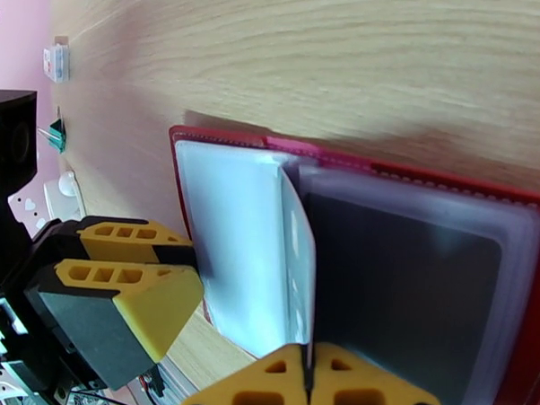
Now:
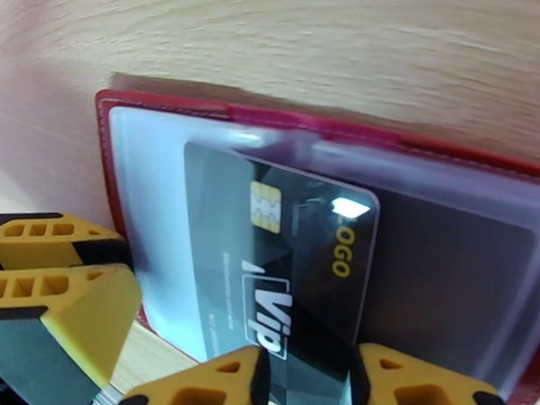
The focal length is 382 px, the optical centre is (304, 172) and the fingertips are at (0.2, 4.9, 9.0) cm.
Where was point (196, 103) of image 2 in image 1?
[243, 137]
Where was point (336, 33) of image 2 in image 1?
[346, 91]
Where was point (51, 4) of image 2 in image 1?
[140, 41]
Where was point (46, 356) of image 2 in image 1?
[112, 329]
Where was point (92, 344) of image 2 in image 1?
[153, 325]
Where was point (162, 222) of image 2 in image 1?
[223, 234]
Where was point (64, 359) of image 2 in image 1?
[127, 334]
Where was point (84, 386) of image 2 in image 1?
[141, 358]
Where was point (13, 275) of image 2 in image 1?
[96, 264]
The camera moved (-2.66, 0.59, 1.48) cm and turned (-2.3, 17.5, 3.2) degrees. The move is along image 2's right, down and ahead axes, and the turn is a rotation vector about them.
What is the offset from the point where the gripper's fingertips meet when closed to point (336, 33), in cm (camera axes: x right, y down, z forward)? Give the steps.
In image 1: (346, 91)
Lens distortion: small
With the camera's turn undone = (346, 91) rotated by (2.3, -17.5, -3.2) degrees = (223, 74)
Parallax in x = 223 - 336 = -113 px
Pixels from centre = 223 - 304 = -81 px
Depth = (focal length · move right - pixels from centre · move ahead) / parallax = (382 · (-2.66) - (-81) · 1.48) / (-113) = (-1016.12 - (-119.88)) / (-113) = -896.24 / (-113) = 7.9 cm
Right of the camera ≈ 0.7 cm
Down from the camera ≈ -3.1 cm
Offset = (right, down, depth) - fingertips = (0.7, -3.1, 7.9) - (0.2, 4.9, 9.0) = (0.5, -8.0, -1.1) cm
Would closing now pinch that exact spot? no
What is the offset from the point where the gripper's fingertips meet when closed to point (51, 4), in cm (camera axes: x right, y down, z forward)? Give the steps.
In image 1: (140, 41)
Lens distortion: too large to triangulate
Depth by eye ≈ 12.7 cm
Right of the camera ≈ -11.5 cm
Down from the camera ≈ -7.6 cm
Offset = (right, down, depth) - fingertips = (-11.5, -7.6, 12.7) - (0.2, 4.9, 9.0) = (-11.7, -12.5, 3.7) cm
Would closing now pinch that exact spot? no
